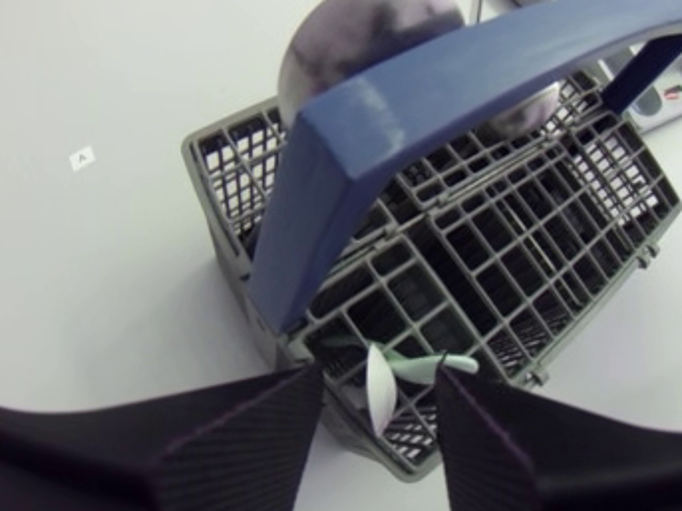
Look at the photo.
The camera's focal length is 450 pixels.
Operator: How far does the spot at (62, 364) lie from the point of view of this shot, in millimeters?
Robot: 231
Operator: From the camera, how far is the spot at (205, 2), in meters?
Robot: 0.349
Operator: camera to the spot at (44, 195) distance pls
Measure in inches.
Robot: 10.4
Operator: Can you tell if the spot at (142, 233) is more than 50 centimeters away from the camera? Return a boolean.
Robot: false
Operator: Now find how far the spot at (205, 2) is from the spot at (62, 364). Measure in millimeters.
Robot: 316
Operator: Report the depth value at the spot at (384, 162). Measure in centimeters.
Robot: 6.7
